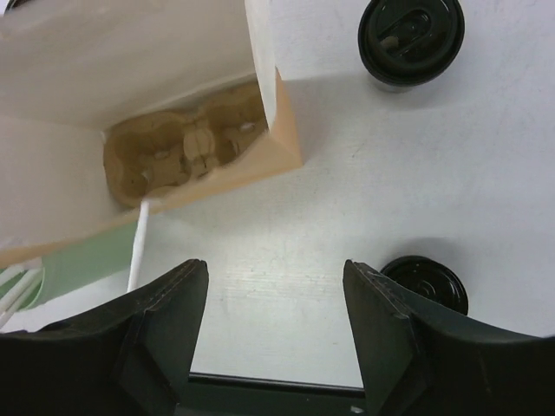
[request] From the camera's view, which way, right or left, would the gripper need to slide to meet the brown cup carrier @ column 160, row 151?
[reply] left
[request] Compared with panning left, does panning the camera right carry less or more chance of the brown cup carrier @ column 160, row 151 blocking the middle of the view?
[reply] less
[request] If the brown cup carrier @ column 160, row 151 and the black lid @ column 409, row 38 swapped places, would the brown cup carrier @ column 160, row 151 end up farther from the camera than it is now?
[reply] no
